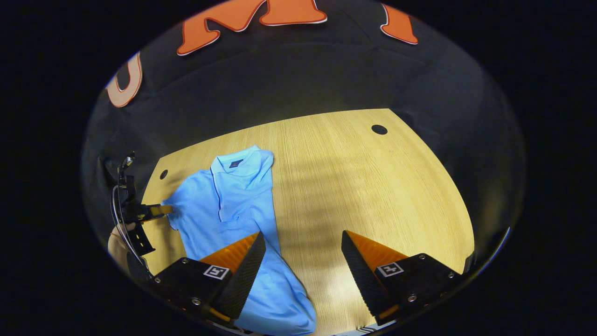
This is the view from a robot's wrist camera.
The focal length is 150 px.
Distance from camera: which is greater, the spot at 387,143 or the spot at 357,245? spot at 387,143
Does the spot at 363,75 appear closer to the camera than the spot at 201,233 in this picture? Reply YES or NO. NO
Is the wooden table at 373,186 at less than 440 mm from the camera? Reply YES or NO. YES
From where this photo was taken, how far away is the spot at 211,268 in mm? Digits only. 63
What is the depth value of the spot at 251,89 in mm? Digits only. 349
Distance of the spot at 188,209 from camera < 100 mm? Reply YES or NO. NO
